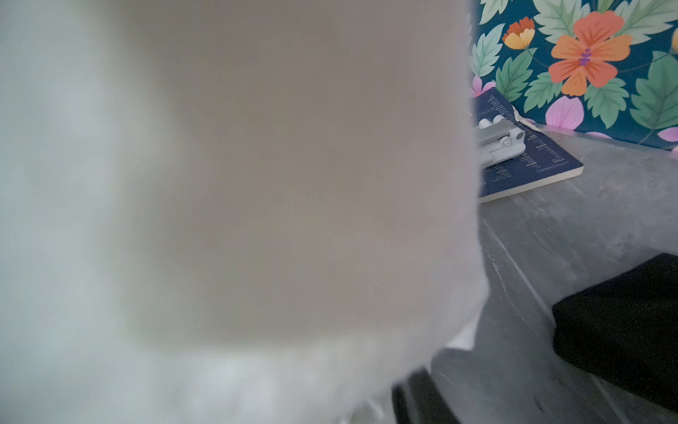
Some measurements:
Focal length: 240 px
What distance separates point (549, 201) from the camera? Answer in a sentence.
=> The camera is 253 mm from point (549, 201).
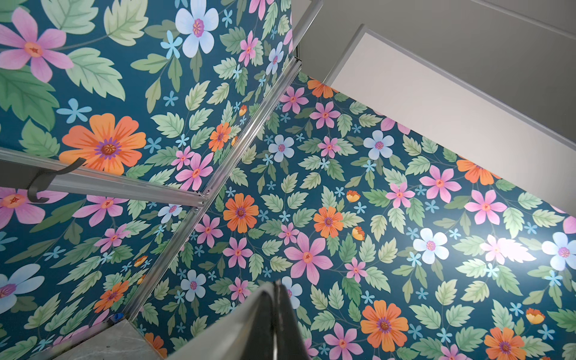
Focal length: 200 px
What distance separates point (107, 311) from the camera? Answer in a sentence.
=> The camera is 566 mm from point (107, 311).
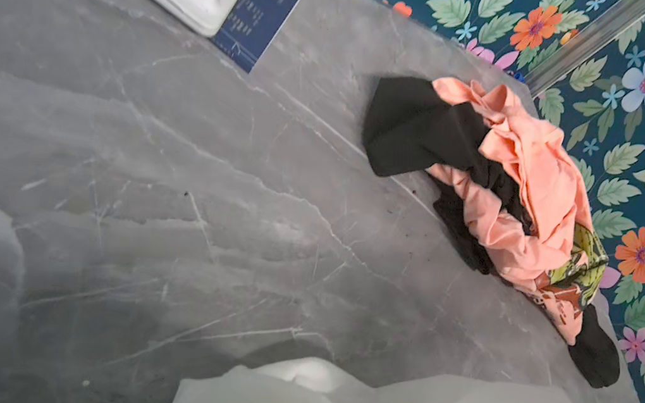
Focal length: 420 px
What distance separates point (136, 116) from the camera? Answer in a sentence.
=> The camera is 329 mm from point (136, 116).
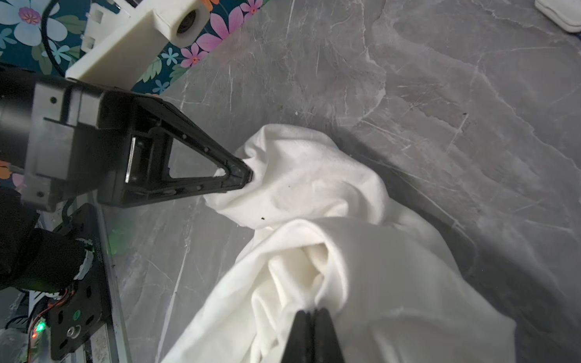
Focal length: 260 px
What distance separates point (260, 140) from the camera? Answer in a sentence.
=> The camera is 230 mm from point (260, 140).
